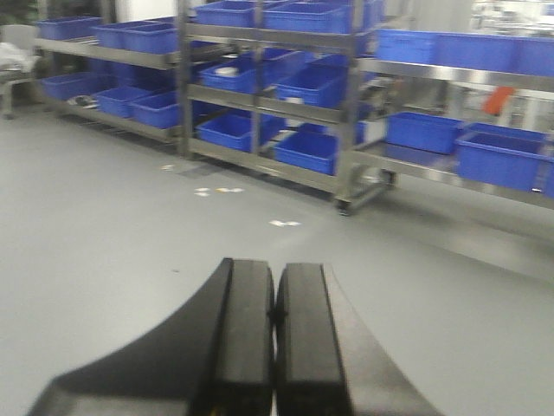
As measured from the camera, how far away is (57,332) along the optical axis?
4.882 ft

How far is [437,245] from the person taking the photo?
217.3cm

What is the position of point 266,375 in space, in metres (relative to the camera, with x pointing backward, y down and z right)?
(-0.075, 0.033, 0.000)

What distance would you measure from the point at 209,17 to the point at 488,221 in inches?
79.87

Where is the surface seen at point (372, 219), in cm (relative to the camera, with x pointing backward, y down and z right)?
(-239.1, 16.9, 59.1)

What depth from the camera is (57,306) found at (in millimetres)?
1601

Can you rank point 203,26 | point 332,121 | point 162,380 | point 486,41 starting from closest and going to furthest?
point 162,380 → point 486,41 → point 332,121 → point 203,26

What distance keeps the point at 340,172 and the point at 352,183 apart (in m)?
0.107

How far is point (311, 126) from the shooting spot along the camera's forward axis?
2836mm

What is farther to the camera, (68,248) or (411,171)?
(411,171)

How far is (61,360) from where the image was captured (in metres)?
1.388

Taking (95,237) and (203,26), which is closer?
(95,237)

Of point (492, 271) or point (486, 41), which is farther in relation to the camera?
point (492, 271)

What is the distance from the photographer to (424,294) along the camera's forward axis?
1807mm

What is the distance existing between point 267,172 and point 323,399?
8.673 feet

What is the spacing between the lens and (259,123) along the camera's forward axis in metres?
2.639

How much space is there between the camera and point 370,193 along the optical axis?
267.9 centimetres

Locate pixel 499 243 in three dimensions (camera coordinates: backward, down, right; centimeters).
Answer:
(-223.1, 27.8, 120.6)

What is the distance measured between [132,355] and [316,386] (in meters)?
0.031

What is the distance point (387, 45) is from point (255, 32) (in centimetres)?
77.1

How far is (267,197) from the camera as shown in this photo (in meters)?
2.564

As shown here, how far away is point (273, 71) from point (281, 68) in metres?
0.079

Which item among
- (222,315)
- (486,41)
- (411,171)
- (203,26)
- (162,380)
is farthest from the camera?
(203,26)
